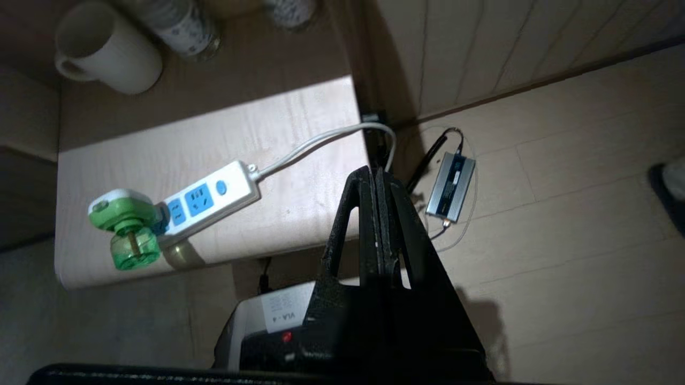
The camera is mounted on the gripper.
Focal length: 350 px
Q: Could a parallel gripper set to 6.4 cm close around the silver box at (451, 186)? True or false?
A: False
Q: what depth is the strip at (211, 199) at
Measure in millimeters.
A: Approx. 451 mm
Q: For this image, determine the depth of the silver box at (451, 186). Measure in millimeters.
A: Approx. 1095 mm
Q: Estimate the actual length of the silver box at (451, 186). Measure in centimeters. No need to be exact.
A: Approx. 22 cm
